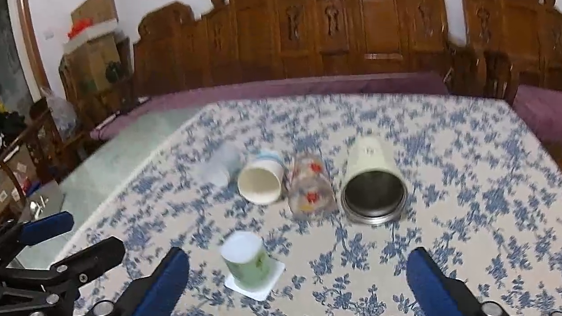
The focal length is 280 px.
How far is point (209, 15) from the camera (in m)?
1.465
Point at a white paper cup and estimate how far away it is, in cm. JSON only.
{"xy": [260, 178], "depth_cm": 44.1}
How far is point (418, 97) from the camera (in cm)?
72.8
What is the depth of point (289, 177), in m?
0.504
